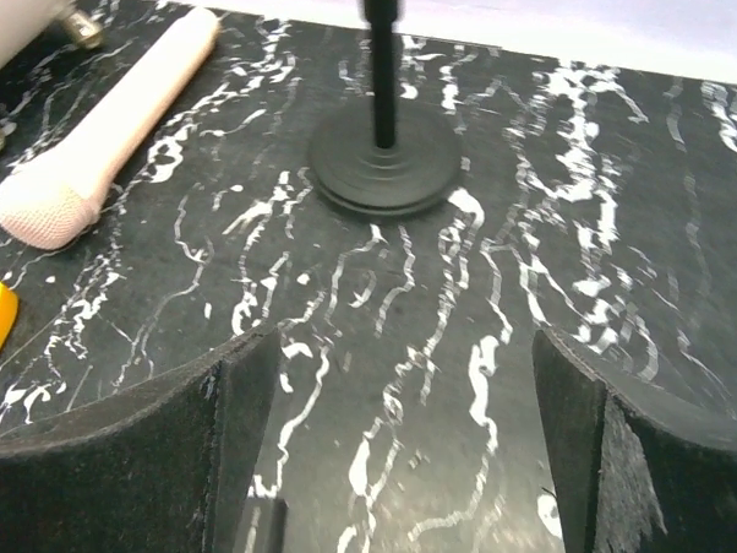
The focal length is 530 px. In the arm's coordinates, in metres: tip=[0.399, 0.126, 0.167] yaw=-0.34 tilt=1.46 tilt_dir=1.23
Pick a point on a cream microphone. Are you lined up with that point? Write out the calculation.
Cream microphone: at (50, 195)
Spot straight below the gripper: (408, 469)
Gap right in the image ≈ -0.212 m
Gap up in the image ≈ 0.143 m
Image right, in the arm's axes = (cos(yaw), sin(yaw)) = (cos(-0.34), sin(-0.34)) = (0.943, -0.333)
Image up, in the arm's axes = (-sin(yaw), cos(yaw)) = (0.333, 0.943)
Move = gap right × image right + gap up × image up = -0.212 × (0.943, -0.333) + 0.143 × (0.333, 0.943) = (-0.152, 0.205) m
New position = tip + move = (0.399, 0.126) + (-0.152, 0.205) = (0.247, 0.331) m
Length of the move = √((-0.152)² + 0.205²) = 0.255 m
Lined up (within 0.02 m)? 0.255 ≥ 0.02, so no
